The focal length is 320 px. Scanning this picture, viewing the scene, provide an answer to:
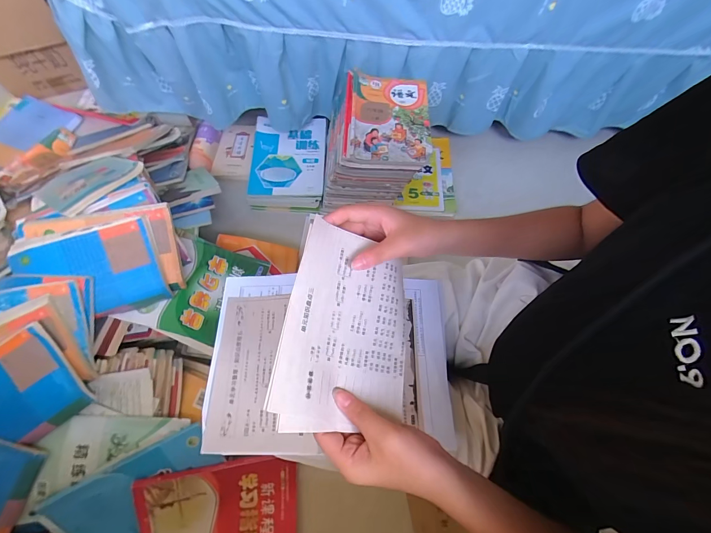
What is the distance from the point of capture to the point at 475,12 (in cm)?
70.6

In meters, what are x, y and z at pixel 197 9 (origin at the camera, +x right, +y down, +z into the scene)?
(-0.342, -0.558, 0.690)

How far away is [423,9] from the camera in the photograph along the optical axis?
0.703m

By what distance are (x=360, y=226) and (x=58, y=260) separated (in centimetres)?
65.0

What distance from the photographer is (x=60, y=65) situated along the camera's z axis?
1.073 m

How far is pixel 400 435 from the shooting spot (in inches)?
10.18

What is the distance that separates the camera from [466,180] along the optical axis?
1123mm

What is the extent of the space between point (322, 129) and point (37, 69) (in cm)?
97.0

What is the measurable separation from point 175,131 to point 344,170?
58.3cm

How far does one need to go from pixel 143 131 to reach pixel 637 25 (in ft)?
4.378

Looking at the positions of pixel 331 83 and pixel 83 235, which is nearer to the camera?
pixel 83 235

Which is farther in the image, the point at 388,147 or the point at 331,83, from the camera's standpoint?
the point at 331,83

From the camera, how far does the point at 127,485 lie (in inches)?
23.69

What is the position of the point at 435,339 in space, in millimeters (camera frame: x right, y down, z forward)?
(108, 98, 425)

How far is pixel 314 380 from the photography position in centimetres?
26.8

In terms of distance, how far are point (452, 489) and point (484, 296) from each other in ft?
0.877

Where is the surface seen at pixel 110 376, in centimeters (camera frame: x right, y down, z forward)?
(-48.6, 21.9, 62.9)

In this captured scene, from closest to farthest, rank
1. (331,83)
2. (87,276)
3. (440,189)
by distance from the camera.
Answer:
(87,276), (331,83), (440,189)

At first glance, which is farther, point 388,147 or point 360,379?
point 388,147

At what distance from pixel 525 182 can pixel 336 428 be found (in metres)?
1.185

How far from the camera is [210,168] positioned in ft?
3.270

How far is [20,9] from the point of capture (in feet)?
2.997

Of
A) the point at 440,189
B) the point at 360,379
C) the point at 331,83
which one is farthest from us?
the point at 440,189
